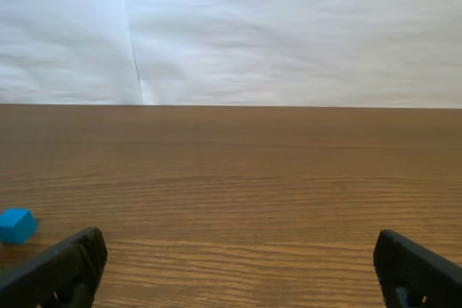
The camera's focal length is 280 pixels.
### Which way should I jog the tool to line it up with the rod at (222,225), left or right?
Rod not found

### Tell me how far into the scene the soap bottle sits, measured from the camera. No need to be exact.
Soap bottle not visible

### How much distance separates the camera from the blue cube? No need to be exact.
299 millimeters

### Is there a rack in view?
No

